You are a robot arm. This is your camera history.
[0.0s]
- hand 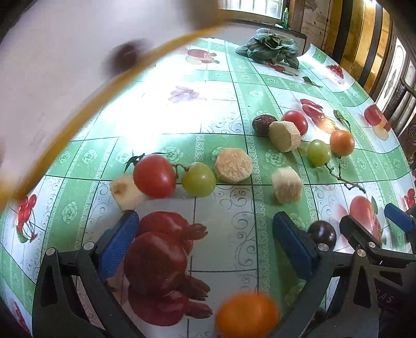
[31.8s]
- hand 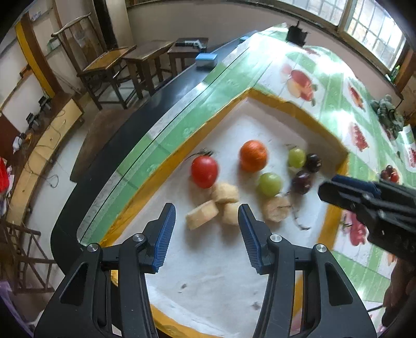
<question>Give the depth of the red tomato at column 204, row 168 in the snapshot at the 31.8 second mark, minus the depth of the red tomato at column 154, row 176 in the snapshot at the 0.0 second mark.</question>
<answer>5.4 cm</answer>
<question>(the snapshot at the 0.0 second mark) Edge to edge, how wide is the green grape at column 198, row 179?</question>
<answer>approximately 2.4 cm</answer>
